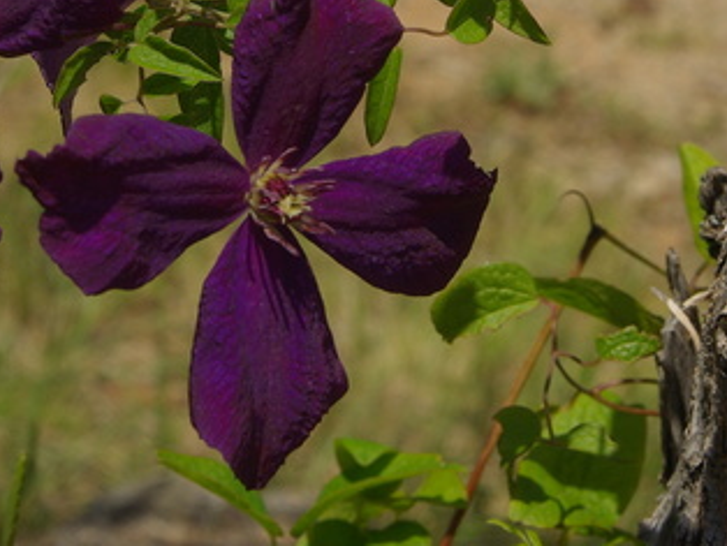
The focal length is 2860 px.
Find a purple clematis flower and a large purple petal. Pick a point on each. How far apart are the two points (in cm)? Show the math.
Purple clematis flower: at (272, 207), depth: about 58.9 cm
Large purple petal: at (262, 355), depth: about 58.5 cm
Offset across the image: about 3.0 cm
Depth offset = 58.9 - 58.5 = 0.4 cm
Total distance = sqrt(offset across the image^2 + depth offset^2) = sqrt(3.0^2 + 0.4^2) = 3.0 cm
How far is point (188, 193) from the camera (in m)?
0.573
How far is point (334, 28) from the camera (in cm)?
57.6
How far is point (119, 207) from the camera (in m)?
0.562
